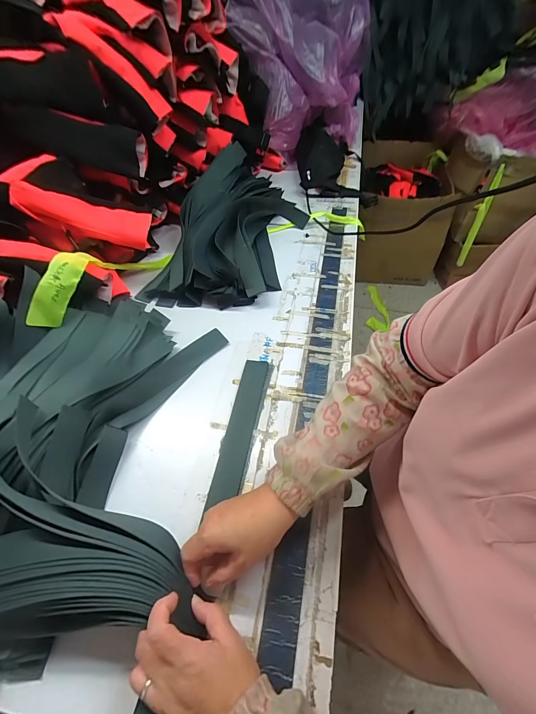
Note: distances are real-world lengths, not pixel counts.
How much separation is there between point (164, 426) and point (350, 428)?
286 mm

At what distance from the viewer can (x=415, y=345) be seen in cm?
32.9

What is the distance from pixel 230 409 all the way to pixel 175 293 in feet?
0.914

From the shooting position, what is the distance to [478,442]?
9.33 inches

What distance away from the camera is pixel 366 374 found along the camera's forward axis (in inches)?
14.15

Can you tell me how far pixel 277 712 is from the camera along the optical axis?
26.0cm

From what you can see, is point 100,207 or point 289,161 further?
point 289,161

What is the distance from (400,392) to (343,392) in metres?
0.061

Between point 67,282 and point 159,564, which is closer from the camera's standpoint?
point 159,564

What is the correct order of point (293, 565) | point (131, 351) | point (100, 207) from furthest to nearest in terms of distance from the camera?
point (100, 207) → point (131, 351) → point (293, 565)

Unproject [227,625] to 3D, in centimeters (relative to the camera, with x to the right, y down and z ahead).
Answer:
(-3.9, 26.0, 31.0)

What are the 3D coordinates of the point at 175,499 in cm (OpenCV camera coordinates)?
(-12.3, 19.0, 42.7)

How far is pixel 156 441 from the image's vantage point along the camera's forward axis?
0.478 metres

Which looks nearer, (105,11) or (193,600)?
(193,600)

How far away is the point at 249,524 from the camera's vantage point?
321 millimetres

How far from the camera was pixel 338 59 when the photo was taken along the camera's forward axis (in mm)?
901

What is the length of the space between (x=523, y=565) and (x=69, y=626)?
38.3 cm

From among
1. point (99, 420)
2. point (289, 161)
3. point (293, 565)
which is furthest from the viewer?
point (289, 161)

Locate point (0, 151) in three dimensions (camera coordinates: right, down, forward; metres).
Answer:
(-0.498, -0.382, 0.598)

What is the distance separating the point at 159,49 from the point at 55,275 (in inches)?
17.84

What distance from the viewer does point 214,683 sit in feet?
0.875

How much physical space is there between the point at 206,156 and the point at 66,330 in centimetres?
54.2

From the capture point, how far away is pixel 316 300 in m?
0.640
